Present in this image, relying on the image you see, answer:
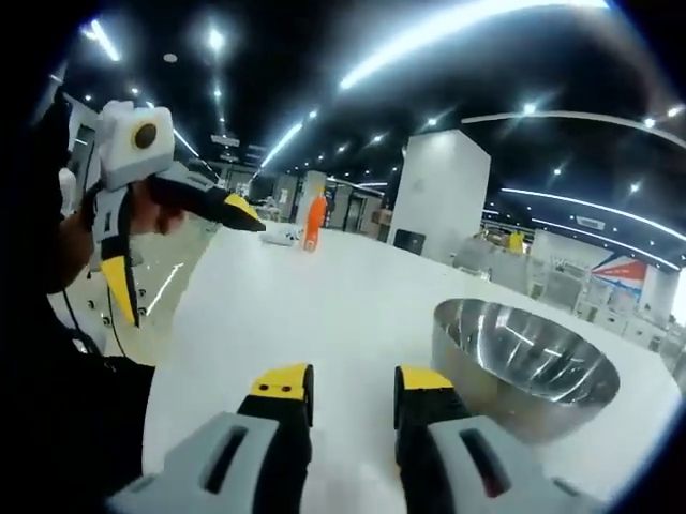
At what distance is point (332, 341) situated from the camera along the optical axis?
0.856 feet

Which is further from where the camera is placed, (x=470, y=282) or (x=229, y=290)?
(x=470, y=282)

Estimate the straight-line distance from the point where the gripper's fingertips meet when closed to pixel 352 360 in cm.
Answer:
11.8

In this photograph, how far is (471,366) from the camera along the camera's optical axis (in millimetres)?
105

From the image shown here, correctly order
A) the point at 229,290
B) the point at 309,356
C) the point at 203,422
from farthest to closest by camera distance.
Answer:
the point at 229,290 → the point at 309,356 → the point at 203,422

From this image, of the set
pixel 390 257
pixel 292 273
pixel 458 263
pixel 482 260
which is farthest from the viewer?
pixel 458 263

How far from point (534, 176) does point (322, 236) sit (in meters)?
4.504

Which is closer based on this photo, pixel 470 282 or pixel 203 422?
pixel 203 422

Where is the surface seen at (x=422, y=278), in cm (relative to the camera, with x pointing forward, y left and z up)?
(71.7, -22.8, -6.7)

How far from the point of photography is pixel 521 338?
0.182m

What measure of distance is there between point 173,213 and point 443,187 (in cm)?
316.8

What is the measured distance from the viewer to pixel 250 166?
19.983ft

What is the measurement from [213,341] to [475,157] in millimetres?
3859

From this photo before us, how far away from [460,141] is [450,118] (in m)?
0.415

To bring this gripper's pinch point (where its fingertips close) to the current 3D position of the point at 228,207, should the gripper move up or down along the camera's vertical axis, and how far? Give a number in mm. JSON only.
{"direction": "up", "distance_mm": 102}

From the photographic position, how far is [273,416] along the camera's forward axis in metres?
0.057

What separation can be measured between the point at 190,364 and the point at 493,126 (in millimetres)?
3863

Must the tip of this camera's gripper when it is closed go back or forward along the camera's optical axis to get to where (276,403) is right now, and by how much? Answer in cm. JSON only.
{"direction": "back", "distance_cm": 6.3}

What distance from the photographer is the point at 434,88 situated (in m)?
2.183

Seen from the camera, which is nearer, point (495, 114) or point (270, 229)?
point (270, 229)

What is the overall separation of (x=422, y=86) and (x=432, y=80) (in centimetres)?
18.8

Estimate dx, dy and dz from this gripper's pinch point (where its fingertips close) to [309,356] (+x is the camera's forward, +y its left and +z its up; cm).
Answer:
(9.4, 5.8, -4.8)

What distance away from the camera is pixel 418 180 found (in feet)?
10.563

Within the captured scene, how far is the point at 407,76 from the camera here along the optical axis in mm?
2111

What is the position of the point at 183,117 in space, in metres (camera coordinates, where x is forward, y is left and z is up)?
(3.604, 4.224, 3.528)

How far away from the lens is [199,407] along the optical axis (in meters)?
0.110

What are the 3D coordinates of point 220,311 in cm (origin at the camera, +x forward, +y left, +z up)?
(25.6, 17.5, -6.9)
